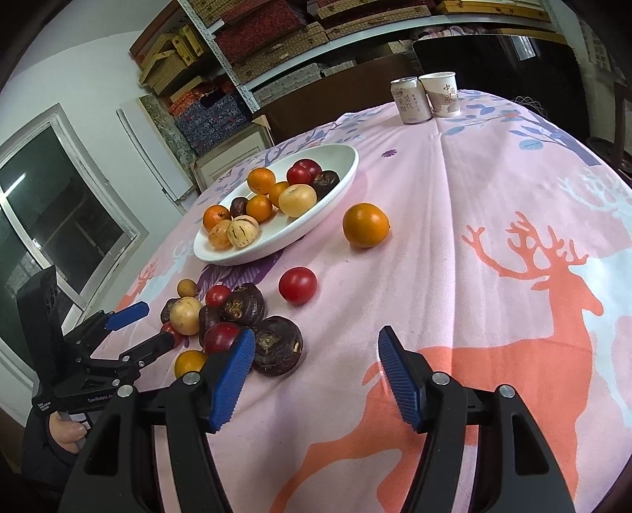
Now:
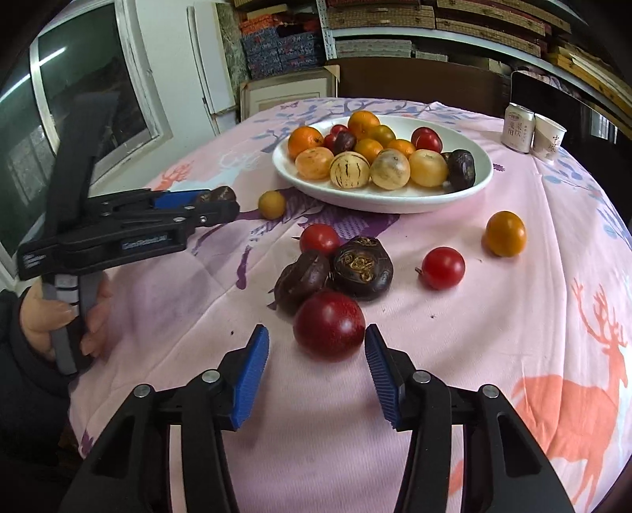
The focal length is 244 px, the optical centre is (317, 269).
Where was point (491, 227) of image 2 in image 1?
[344, 226]
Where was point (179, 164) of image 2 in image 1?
[149, 264]
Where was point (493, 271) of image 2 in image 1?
[359, 265]
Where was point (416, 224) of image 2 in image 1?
[296, 252]
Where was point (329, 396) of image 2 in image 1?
hidden
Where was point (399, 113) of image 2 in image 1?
[308, 145]
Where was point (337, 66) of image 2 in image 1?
[262, 116]
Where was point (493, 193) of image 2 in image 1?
[376, 184]
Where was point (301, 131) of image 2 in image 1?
[208, 212]
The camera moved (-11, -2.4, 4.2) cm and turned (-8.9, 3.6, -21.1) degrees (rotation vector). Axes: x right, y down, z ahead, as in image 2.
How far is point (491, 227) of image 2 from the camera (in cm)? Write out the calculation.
Same point in image 1: (344, 226)
Lens distortion: too large to triangulate
Depth by eye ≈ 15.5 cm
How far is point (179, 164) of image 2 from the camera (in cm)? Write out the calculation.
Same point in image 1: (149, 264)
Lens distortion: too large to triangulate
Depth by eye ≈ 38.3 cm
